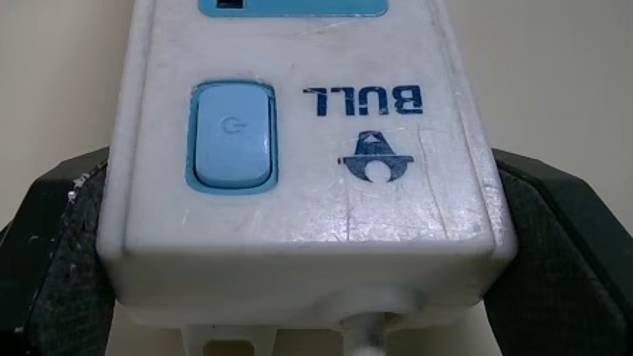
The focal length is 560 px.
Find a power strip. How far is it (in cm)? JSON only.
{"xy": [304, 179], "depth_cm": 7.7}
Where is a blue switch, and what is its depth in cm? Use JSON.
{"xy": [232, 125], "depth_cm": 8.2}
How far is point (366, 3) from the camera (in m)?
0.095
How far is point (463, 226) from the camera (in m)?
0.074
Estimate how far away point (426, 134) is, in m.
0.081
